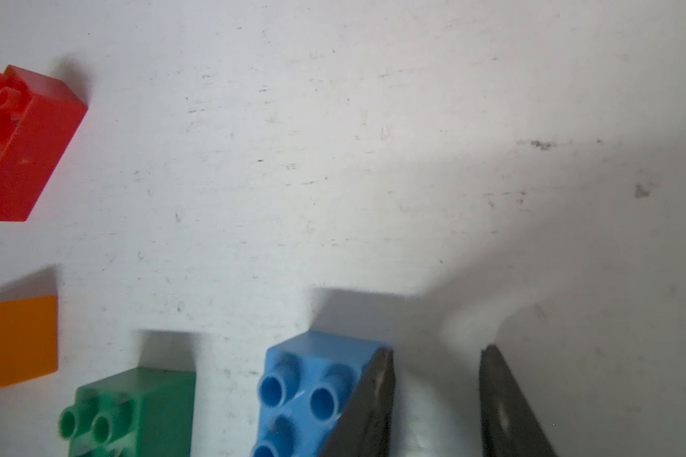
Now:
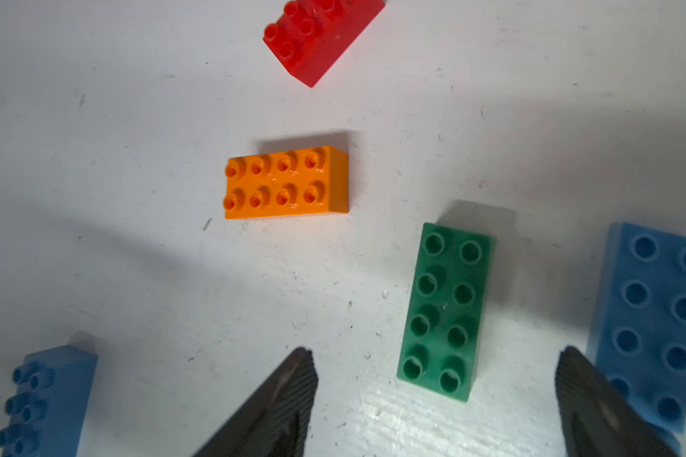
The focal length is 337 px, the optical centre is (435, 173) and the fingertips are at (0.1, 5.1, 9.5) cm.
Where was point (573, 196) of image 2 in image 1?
[267, 304]
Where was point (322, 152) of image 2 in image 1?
out of view
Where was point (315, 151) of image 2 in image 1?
out of view
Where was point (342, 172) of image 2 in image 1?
[36, 325]
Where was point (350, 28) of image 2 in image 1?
[38, 146]
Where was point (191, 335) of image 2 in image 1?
out of view
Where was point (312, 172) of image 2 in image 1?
out of view
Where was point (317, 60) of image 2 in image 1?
[8, 191]
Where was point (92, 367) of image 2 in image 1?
out of view
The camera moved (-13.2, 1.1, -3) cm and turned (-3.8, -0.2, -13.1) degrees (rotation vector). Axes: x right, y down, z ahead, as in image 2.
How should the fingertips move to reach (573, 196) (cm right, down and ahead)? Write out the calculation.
Match in image 1: (267, 304)
Lens distortion: small
With the camera's turn undone = (267, 304) rotated by (3.8, 0.2, 13.1) degrees = (249, 239)
Disparity in x = 249 − 573 = -324 px
Pixels from centre = 249 − 435 = -186 px
Depth = (focal length × move right − pixels from centre × move ahead) / disparity = (337 × (-13.2) − (-186) × (-3)) / (-324) = (-4448.4 − 558) / (-324) = -5006.4 / (-324) = 15.5 cm
Right of the camera = (x − centre x) × depth / focal length = (573 − 435) × 15.5 / 337 = 6.3 cm
Down from the camera = (y − centre y) × depth / focal length = (196 − 173) × 15.5 / 337 = 1.1 cm
Offset = (right, down, depth) − fingertips = (6.3, 1.1, 15.5) − (0.1, 5.1, 9.5) = (6.2, -4.0, 6.0) cm
Between the fingers? no
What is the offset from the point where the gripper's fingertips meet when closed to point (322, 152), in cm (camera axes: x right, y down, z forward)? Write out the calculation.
Match in image 1: out of view, so can't triangulate
Estimated depth ≈ 17.0 cm
Right of the camera = (x − centre x) × depth / focal length = (322 − 435) × 17.0 / 337 = -5.7 cm
Down from the camera = (y − centre y) × depth / focal length = (152 − 173) × 17.0 / 337 = -1.1 cm
Offset = (right, down, depth) − fingertips = (-5.7, -1.1, 17.0) − (0.1, 5.1, 9.5) = (-5.8, -6.2, 7.5) cm
Between the fingers? no
